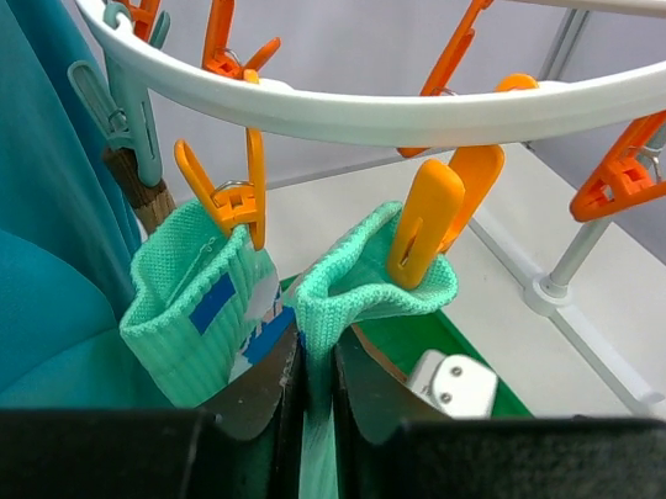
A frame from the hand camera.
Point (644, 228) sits 0.828 meters from the camera.
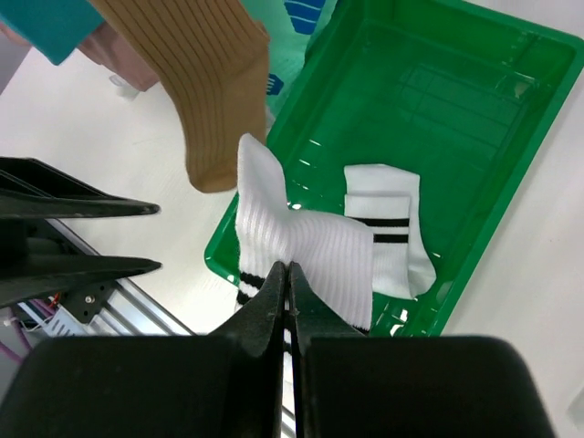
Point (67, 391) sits 0.031 meters from the camera.
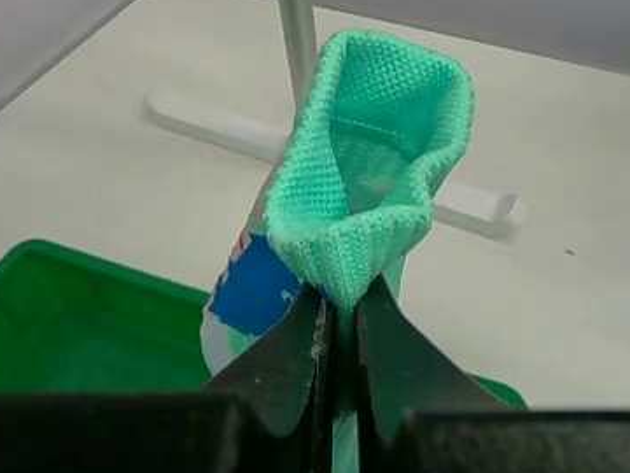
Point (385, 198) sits 0.138 meters from the camera.
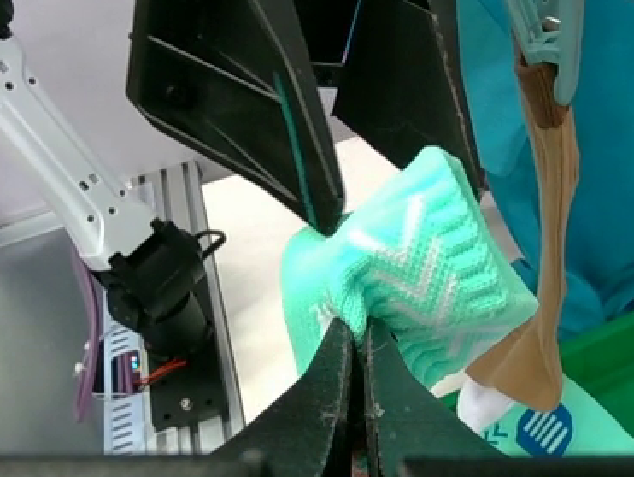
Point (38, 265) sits 0.837 meters from the camera.
